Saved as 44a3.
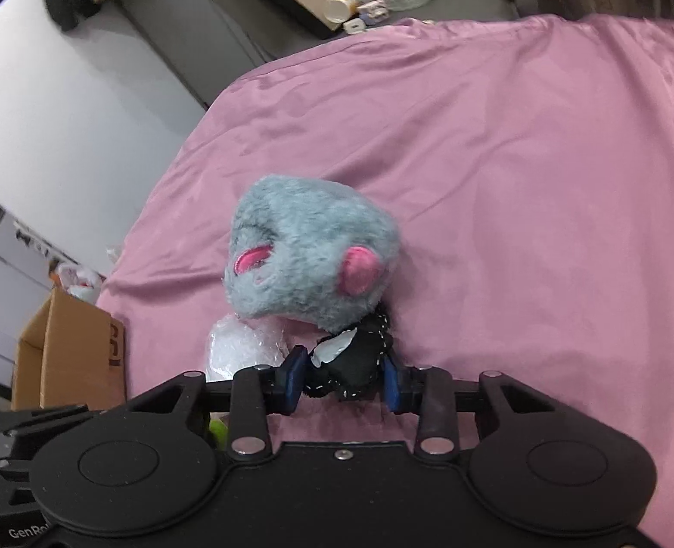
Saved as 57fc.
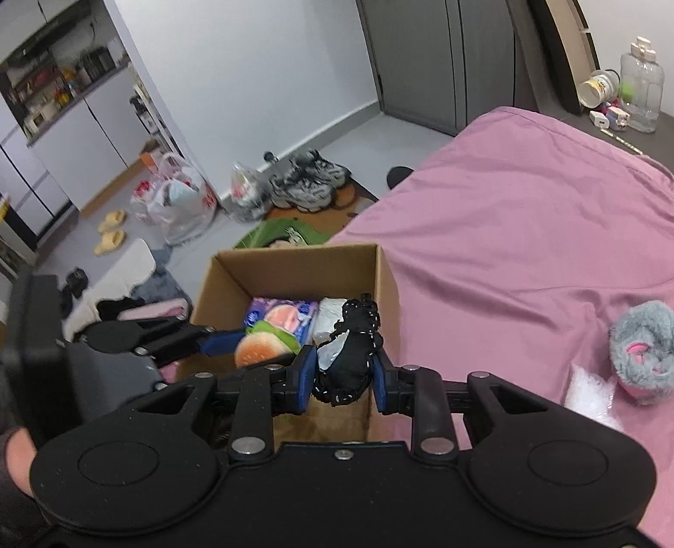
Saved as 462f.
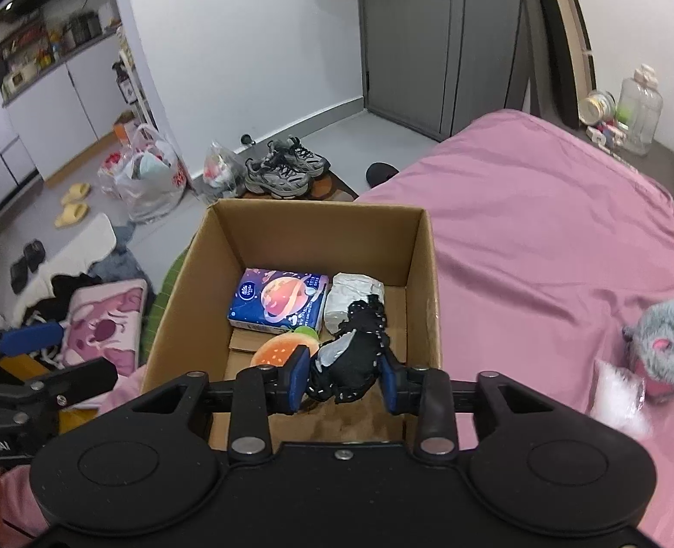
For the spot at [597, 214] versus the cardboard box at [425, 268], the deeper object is the spot at [597, 214].
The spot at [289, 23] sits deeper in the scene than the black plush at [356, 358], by 81.8 cm.
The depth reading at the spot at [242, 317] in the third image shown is 24.1 cm.
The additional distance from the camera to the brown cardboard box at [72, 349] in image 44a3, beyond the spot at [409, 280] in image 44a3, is 4.4 cm.
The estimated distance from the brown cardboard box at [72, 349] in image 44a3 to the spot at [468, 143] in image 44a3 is 37.3 cm.
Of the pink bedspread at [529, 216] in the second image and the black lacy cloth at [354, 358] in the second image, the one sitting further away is the pink bedspread.
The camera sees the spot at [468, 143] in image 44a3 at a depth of 19.8 cm.
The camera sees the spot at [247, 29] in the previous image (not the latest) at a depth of 88.6 cm.
